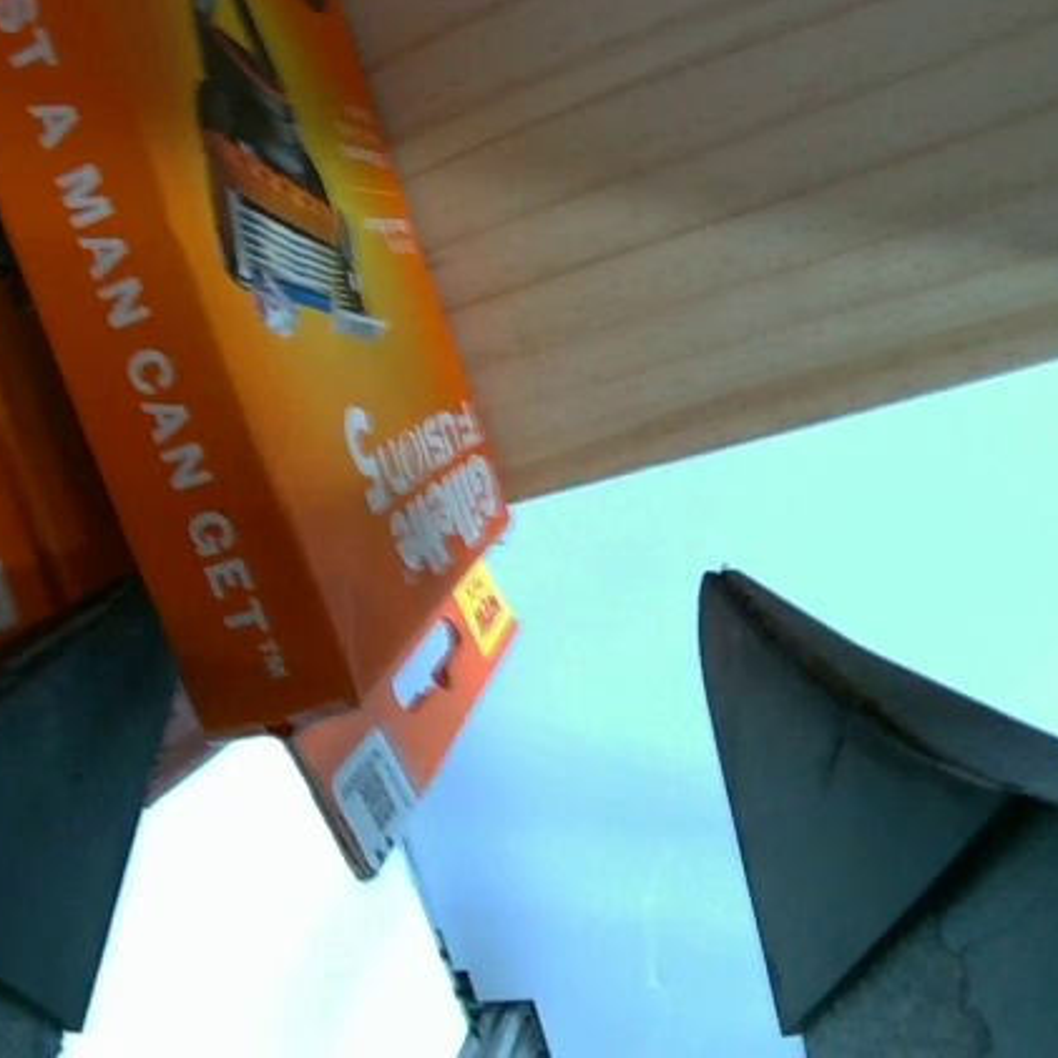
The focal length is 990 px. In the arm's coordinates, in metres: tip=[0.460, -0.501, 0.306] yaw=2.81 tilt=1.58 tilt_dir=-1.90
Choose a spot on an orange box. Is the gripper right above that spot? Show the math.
Orange box: at (136, 21)
Spot straight below the gripper: (395, 594)
Gap right in the picture ≈ -0.075 m
Gap up in the picture ≈ 0.046 m
Picture right, in the arm's axes = (cos(yaw), sin(yaw)) = (cos(2.81), sin(2.81)) = (-0.946, 0.326)
Picture up, in the arm's axes = (-sin(yaw), cos(yaw)) = (-0.326, -0.946)
Move = gap right × picture right + gap up × picture up = -0.075 × (-0.946, 0.326) + 0.046 × (-0.326, -0.946) = (0.056, -0.068) m
New position = tip + move = (0.460, -0.501) + (0.056, -0.068) = (0.516, -0.569) m
Distance to move = √(0.056² + (-0.068)²) = 0.088 m
Lined up (within 0.02 m)? 0.088 ≥ 0.02, so no
